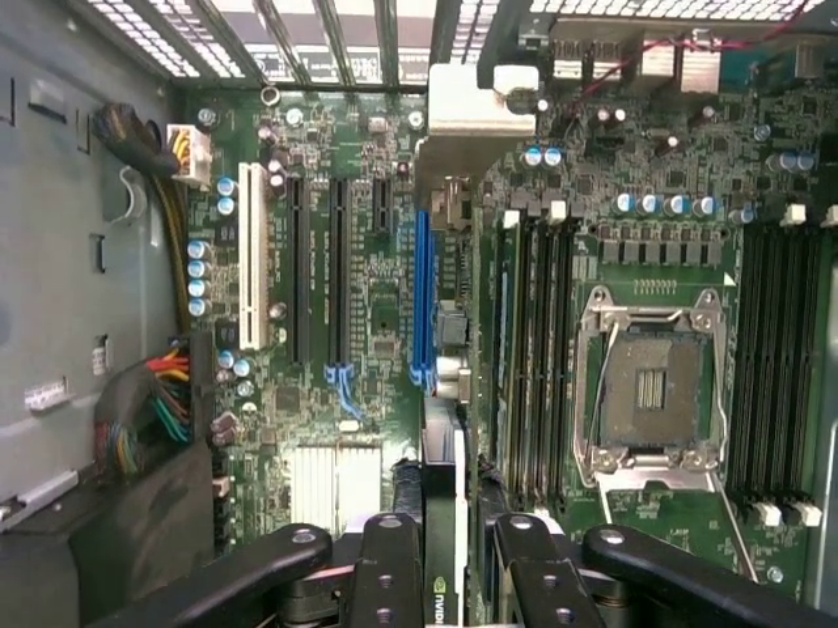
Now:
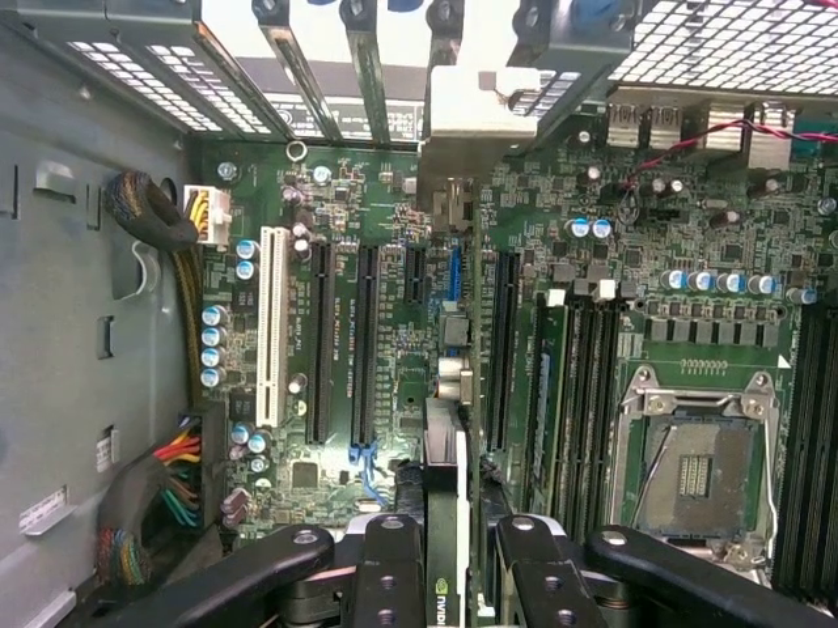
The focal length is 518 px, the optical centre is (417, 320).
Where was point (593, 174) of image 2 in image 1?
[542, 106]
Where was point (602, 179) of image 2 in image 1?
[553, 114]
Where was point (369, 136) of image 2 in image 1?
[337, 81]
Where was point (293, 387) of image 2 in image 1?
[274, 314]
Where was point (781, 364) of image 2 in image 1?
[726, 282]
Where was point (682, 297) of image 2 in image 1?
[632, 221]
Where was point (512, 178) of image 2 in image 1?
hidden
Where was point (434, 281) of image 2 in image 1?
[401, 213]
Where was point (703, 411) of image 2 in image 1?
[655, 327]
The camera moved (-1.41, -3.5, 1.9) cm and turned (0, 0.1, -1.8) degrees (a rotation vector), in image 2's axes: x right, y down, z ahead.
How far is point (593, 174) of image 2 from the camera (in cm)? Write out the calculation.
In image 1: (542, 106)
Lens distortion: small
Corrected for the turn = (542, 106) rotated by (0, -0.1, 1.8) degrees = (548, 110)
Parallax in y = 110 - 174 = -64 px
Pixels from centre = 110 - 320 = -210 px
Depth = (focal length * move down - pixels from centre * move ahead) / parallax = (518 * (-3.5) - (-210) * 1.9) / (-64) = (-1813 - (-399)) / (-64) = -1414 / (-64) = 22.1 cm
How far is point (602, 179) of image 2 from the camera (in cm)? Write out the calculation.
In image 1: (553, 114)
Lens distortion: small
Corrected for the turn = (553, 114) rotated by (0, -0.1, 1.8) degrees = (558, 118)
Parallax in y = 118 - 179 = -61 px
Pixels from centre = 118 - 320 = -202 px
Depth = (focal length * move down - pixels from centre * move ahead) / parallax = (518 * (-3.5) - (-202) * 1.9) / (-61) = (-1813 - (-383.8)) / (-61) = -1429.2 / (-61) = 23.4 cm
